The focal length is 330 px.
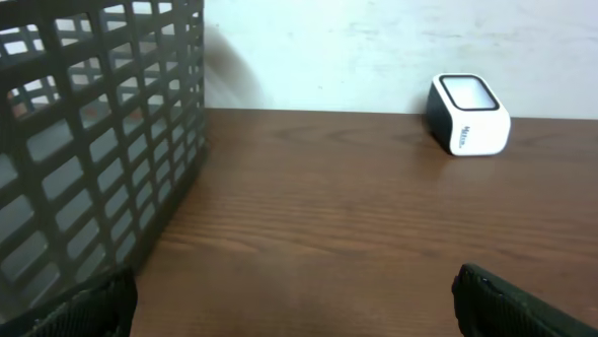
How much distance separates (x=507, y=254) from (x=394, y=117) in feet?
1.084

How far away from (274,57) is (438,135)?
302mm

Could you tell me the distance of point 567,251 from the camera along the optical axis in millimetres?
335

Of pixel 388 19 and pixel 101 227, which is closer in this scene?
pixel 101 227

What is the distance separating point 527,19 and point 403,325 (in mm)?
537

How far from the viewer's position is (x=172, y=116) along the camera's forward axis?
0.315 metres

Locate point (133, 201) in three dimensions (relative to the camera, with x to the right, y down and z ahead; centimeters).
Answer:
(-13.2, 2.6, 26.0)

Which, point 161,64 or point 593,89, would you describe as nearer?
point 161,64

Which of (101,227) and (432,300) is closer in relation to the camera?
(101,227)

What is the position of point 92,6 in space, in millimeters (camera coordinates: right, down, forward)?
(-116, -91, 181)

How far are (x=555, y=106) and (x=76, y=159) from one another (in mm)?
747

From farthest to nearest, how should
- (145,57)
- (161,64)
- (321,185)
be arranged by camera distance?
(321,185) → (161,64) → (145,57)

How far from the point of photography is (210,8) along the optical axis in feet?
1.735

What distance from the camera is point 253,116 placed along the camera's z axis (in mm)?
596

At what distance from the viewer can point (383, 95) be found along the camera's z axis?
604 mm

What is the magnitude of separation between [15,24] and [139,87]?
0.109 metres

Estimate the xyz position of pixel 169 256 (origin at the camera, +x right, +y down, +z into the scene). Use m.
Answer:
(-0.125, 0.084, 0.314)

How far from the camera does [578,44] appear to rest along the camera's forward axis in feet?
1.813

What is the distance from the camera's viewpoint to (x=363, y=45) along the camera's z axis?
1.828 feet

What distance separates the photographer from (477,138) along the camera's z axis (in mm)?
477

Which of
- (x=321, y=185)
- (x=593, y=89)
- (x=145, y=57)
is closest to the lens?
(x=145, y=57)

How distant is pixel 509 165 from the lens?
470mm

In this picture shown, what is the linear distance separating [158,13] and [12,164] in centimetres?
16.6
